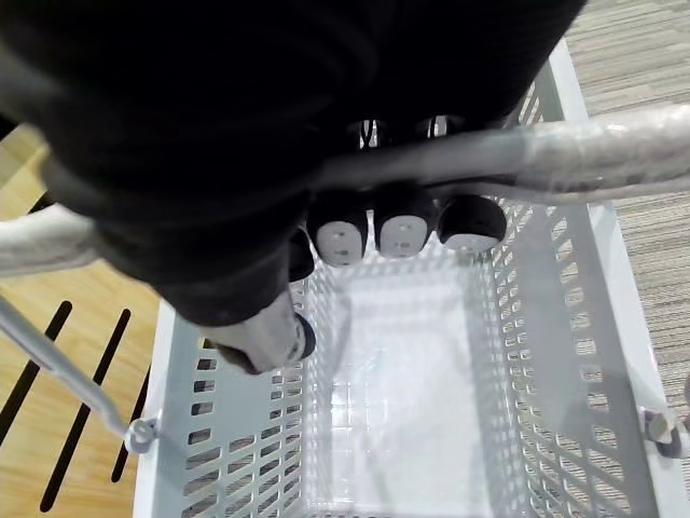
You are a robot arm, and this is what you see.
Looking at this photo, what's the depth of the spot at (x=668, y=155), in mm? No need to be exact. 60 mm
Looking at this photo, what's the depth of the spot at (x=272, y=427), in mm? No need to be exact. 269 mm
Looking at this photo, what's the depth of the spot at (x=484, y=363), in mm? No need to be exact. 320 mm
